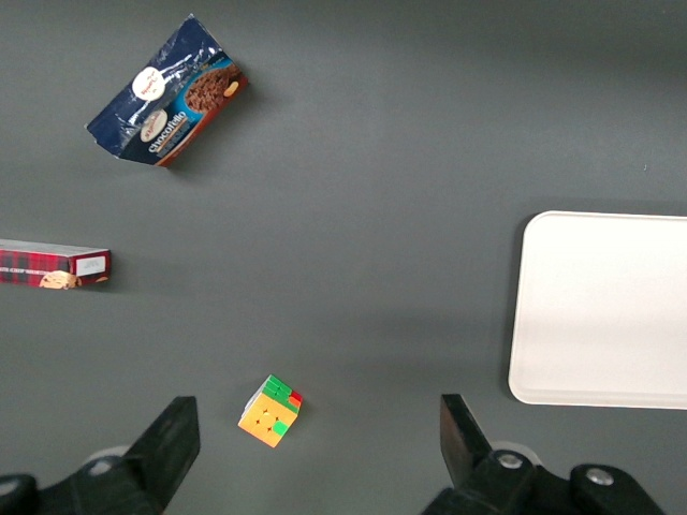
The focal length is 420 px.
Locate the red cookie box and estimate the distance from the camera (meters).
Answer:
(53, 266), 0.469 meters

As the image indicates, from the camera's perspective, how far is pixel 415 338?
565mm

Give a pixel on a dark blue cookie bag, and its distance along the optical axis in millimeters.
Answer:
(165,105), 423 millimeters

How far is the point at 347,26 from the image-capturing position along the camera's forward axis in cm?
50.6

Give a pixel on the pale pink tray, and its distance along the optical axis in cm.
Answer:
(601, 311), 55.7 cm

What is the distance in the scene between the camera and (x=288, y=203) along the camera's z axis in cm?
53.8

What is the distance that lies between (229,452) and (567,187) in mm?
585

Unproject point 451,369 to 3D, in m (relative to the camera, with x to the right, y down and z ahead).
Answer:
(0.144, 0.146, 0.571)

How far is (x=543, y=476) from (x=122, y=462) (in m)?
0.107

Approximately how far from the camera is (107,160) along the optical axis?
0.529m

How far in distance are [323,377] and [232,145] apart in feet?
1.082

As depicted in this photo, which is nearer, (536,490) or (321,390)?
(536,490)

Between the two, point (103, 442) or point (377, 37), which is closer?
point (377, 37)

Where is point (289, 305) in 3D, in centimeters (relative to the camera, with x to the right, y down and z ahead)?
(-7.7, 5.6, 55.8)

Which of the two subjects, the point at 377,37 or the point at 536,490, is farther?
the point at 377,37

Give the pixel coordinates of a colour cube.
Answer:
(271, 409)

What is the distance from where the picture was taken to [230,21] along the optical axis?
505 mm

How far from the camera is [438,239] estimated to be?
545 millimetres

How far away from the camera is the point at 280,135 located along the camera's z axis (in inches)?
20.68

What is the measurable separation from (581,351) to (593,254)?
0.133 meters

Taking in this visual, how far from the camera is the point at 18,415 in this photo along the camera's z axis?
58.0 centimetres
